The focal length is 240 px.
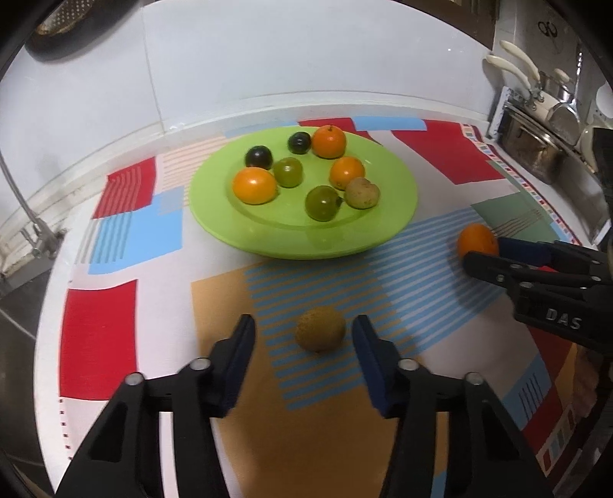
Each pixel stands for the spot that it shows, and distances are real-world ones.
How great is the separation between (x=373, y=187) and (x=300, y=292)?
10.4cm

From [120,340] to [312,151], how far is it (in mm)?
271

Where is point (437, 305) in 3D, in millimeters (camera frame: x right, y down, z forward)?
(95, 32, 146)

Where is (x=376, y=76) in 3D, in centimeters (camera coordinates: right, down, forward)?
(11.8, -29.7, 28.1)

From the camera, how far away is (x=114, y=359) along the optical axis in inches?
4.48

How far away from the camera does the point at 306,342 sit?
4.61 inches

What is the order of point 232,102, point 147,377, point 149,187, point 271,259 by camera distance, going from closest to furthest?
point 147,377, point 271,259, point 149,187, point 232,102

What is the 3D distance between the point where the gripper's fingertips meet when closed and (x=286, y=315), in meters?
0.017

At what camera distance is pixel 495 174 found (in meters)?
0.284

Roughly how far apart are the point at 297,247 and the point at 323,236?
22mm

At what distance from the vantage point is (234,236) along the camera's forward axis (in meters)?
0.160

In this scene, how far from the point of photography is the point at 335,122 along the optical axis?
30.4 centimetres

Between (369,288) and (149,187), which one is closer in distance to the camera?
(369,288)

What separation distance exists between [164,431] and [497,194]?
1.423ft

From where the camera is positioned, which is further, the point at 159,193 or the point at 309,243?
the point at 159,193

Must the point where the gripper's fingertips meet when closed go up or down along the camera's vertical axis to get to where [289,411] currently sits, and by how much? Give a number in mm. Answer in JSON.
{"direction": "down", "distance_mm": 47}

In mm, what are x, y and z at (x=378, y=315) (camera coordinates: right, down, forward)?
(48, 35, 143)

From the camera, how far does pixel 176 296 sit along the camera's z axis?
150mm

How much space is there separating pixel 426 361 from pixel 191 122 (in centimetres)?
37.0

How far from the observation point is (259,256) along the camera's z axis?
0.171m

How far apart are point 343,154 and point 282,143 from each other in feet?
0.246

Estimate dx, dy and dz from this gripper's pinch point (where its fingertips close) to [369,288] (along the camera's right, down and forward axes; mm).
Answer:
(45, -15, 25)

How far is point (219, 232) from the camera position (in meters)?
0.161

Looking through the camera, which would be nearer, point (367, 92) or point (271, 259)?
point (271, 259)

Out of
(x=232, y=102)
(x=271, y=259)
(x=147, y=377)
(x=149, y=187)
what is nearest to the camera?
(x=147, y=377)

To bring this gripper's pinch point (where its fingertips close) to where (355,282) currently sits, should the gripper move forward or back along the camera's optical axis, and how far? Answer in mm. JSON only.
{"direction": "forward", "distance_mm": 27}

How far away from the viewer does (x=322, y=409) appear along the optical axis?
0.108 m
